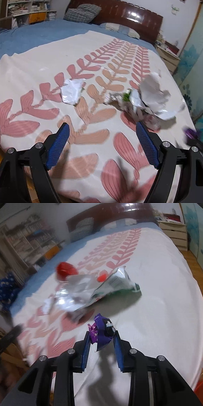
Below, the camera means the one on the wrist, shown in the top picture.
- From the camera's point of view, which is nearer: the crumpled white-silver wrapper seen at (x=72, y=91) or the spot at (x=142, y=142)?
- That would be the spot at (x=142, y=142).
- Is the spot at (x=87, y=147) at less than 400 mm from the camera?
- yes
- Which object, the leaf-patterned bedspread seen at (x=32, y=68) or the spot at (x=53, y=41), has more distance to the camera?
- The spot at (x=53, y=41).
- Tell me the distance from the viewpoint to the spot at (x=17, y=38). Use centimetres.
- Depth: 53.3 cm.
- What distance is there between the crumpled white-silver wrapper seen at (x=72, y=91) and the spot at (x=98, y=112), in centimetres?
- I'd say 9.2 cm.
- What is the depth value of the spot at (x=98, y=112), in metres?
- Approximately 0.240 m.
